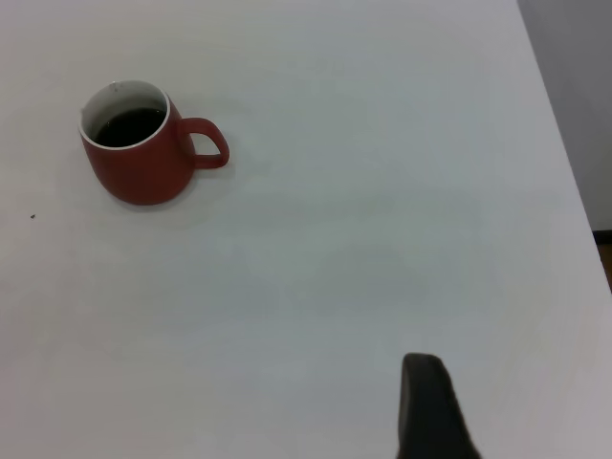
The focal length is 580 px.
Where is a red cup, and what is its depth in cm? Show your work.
Position in the image: (142, 153)
Opposite edges: (112, 83), (182, 190)
Size in the image = sqrt((182 - 112)^2 + (190 - 83)^2) = 128 px
Physical size: about 11.6 cm
Distance = focal length * physical size / size in the image = 580 * 11.6 / 128 = 52.6 cm
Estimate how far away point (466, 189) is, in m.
0.56
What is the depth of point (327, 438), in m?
0.45
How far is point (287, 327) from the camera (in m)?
0.50
